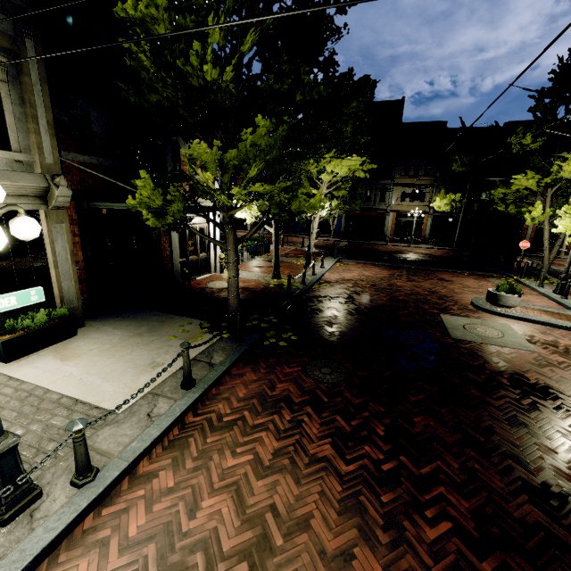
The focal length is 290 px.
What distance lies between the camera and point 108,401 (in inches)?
190

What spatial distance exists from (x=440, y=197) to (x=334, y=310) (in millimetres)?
24490

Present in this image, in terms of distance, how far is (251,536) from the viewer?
307 centimetres

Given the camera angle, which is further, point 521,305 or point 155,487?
point 521,305

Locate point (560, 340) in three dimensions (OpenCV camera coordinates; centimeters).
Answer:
(801, 160, 830)

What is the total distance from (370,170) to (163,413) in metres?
33.8

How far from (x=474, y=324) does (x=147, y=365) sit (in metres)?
9.52

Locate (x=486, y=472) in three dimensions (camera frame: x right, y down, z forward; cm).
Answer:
(278, 259, 395)

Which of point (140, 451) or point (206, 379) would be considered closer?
point (140, 451)

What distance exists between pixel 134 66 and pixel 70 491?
653 cm

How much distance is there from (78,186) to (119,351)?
4.45 metres

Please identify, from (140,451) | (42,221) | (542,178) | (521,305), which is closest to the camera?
(140,451)

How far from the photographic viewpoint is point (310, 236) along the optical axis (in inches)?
624

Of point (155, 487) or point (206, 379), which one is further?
point (206, 379)

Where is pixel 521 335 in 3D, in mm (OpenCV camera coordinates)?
(7084, 1486, 8570)

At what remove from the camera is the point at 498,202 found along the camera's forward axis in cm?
1530

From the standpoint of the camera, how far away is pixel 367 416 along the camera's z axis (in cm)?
493

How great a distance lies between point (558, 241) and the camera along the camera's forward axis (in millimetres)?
14891

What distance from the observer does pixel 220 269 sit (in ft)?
45.1

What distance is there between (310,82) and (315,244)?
21745 mm

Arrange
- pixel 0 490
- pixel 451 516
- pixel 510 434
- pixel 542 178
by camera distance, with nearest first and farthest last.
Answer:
pixel 0 490 → pixel 451 516 → pixel 510 434 → pixel 542 178

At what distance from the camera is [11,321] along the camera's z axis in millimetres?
6059

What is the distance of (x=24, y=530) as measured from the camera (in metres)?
2.91
